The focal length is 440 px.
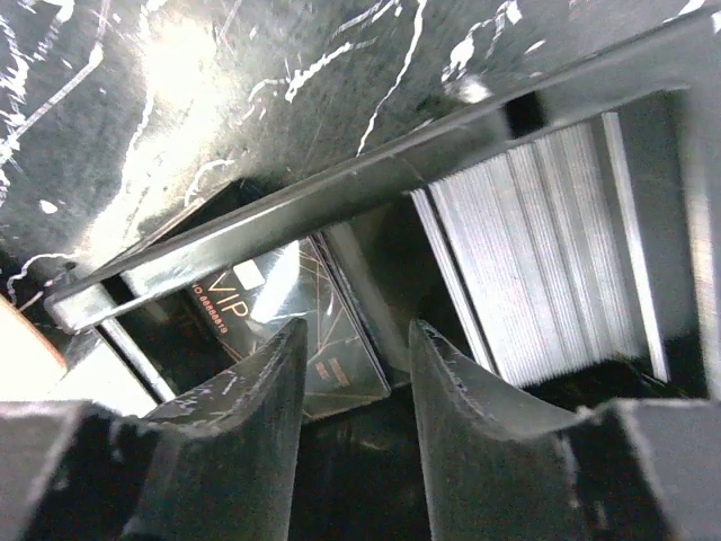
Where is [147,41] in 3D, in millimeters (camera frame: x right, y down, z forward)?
(-72, -77, 144)

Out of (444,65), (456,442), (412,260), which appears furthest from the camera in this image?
(412,260)

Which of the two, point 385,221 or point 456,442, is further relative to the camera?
point 385,221

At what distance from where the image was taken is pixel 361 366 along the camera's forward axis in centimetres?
19.3

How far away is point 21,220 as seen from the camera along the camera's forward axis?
6.71 inches

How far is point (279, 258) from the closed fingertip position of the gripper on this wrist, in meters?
0.047

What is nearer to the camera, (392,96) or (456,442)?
(456,442)

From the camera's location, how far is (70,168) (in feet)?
0.531

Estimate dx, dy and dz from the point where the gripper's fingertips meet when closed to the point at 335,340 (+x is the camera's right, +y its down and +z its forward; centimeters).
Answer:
(-1.1, 0.8, 3.9)

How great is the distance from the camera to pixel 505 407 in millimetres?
76

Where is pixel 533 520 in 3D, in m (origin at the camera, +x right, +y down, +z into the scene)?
(0.019, 0.028, 0.050)

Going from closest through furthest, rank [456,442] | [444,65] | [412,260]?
[456,442]
[444,65]
[412,260]

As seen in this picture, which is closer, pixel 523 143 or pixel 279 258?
pixel 523 143

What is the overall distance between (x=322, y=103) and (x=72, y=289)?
0.096 metres

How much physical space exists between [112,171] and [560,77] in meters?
0.153

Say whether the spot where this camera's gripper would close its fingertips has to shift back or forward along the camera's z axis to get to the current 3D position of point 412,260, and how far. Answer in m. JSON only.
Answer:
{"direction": "forward", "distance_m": 0.022}

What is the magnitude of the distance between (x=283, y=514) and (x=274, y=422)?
2.5 cm

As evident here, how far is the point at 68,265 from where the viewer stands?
178mm

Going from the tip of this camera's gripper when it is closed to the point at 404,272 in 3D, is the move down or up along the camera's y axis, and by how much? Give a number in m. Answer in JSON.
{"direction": "up", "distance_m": 0.021}

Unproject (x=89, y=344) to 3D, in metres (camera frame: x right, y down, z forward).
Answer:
(-0.122, 0.031, 0.194)

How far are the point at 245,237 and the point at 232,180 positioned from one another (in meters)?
0.079

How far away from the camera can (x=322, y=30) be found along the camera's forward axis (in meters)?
0.142

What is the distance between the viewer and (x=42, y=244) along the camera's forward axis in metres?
0.174

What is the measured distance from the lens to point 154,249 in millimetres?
96

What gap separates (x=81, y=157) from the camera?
160 mm

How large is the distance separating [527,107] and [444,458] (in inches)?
2.67
